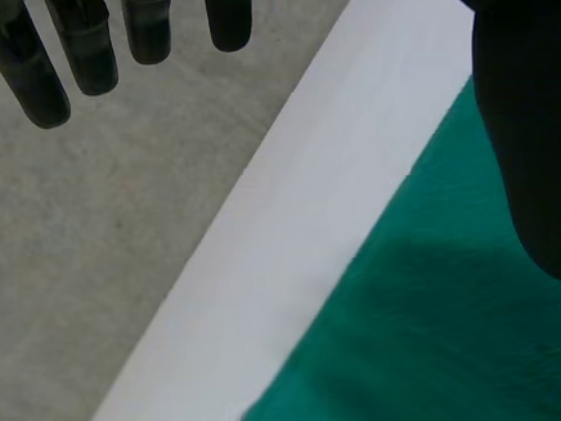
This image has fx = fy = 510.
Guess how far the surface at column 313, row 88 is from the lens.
It's 61.9 centimeters away.

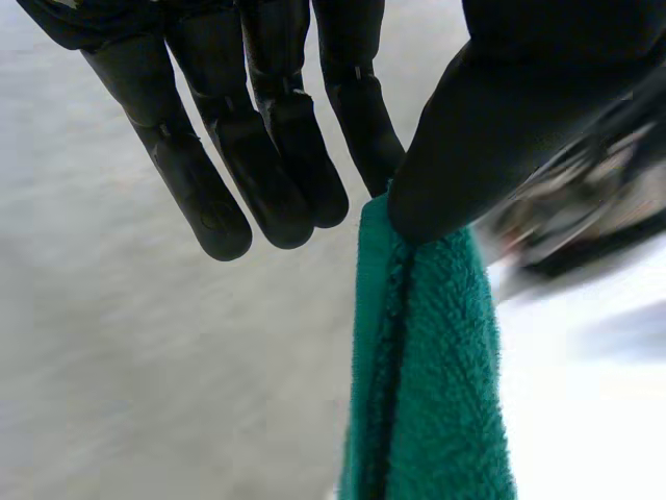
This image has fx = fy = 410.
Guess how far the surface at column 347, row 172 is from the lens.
It's 84.9 centimeters away.

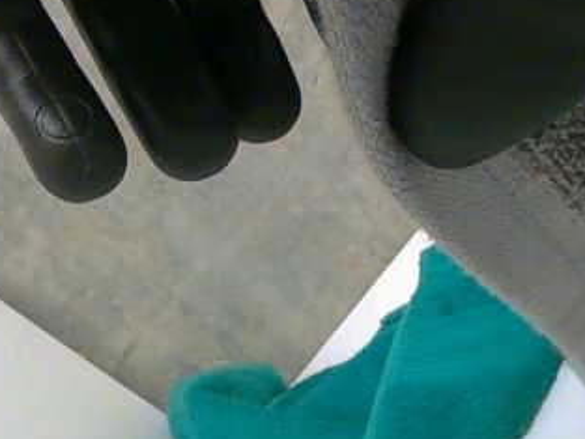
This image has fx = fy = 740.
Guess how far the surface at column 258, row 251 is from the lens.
It's 64.6 centimeters away.

